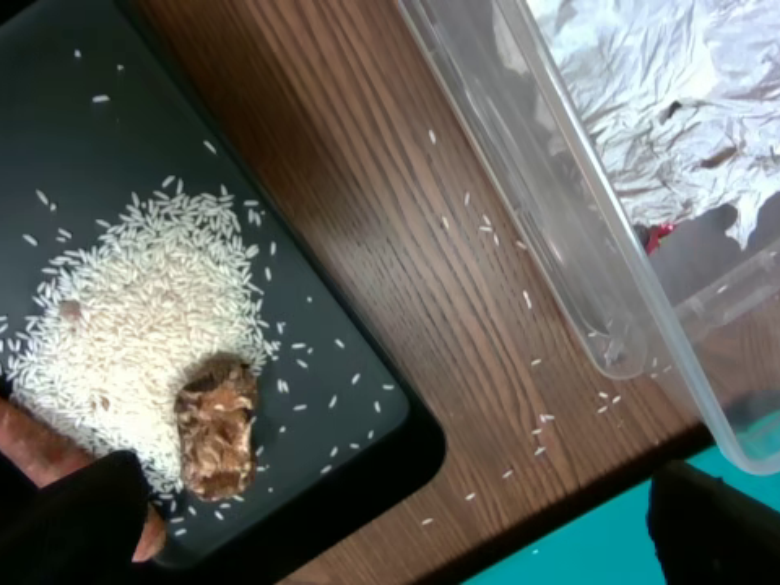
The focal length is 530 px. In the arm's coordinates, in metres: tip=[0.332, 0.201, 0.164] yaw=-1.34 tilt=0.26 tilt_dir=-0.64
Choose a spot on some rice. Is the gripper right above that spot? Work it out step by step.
Rice: pixel (161, 309)
Where the gripper would land: (327, 264)
Gap right in the picture ~ -0.077 m
Gap up in the picture ~ -0.017 m
Picture right, in the arm's axes = (cos(yaw), sin(yaw)) = (cos(-1.34), sin(-1.34)) = (0.229, -0.973)
Picture up, in the arm's axes = (-sin(yaw), cos(yaw)) = (0.973, 0.229)
Move = gap right * picture right + gap up * picture up = -0.077 * (0.229, -0.973) + (-0.017) * (0.973, 0.229) = (-0.034, 0.071) m
Target = tip + move = (0.332, 0.201) + (-0.034, 0.071) = (0.298, 0.272) m
Length of the move = sqrt((-0.034)**2 + 0.071**2) = 0.079 m
Lined up (within 0.02 m)? 0.079 >= 0.02, so no
